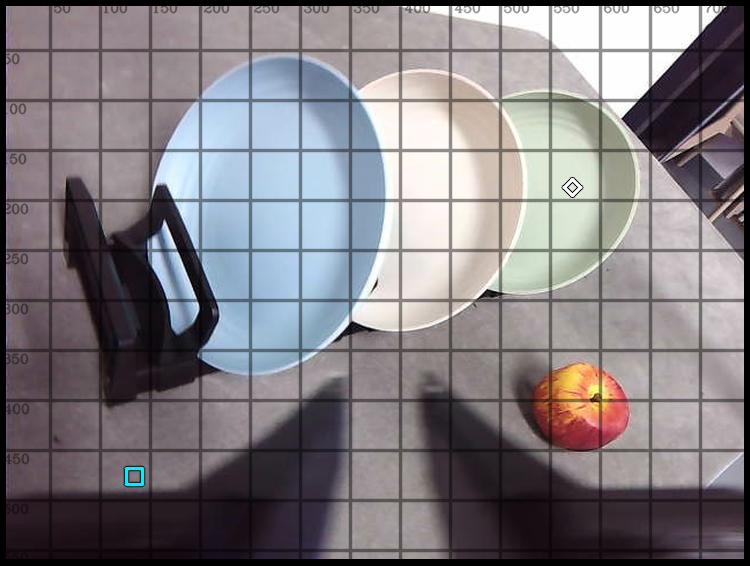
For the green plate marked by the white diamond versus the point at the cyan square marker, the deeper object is the green plate marked by the white diamond.
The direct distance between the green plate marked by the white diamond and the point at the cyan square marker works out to 0.432m.
